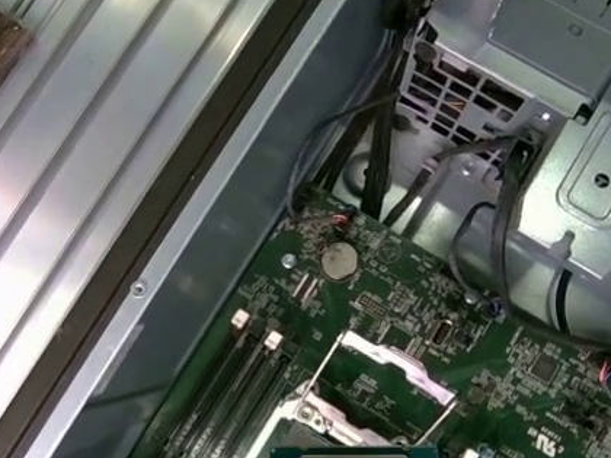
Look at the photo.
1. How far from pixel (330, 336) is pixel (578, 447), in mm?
142
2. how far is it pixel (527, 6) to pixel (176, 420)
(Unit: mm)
261
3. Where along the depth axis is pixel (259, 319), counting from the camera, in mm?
299
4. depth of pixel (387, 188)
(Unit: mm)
340
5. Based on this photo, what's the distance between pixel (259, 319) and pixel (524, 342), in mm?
141
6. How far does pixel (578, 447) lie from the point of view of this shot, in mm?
292
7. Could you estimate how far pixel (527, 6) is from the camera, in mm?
250
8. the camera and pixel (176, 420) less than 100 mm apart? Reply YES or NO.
NO
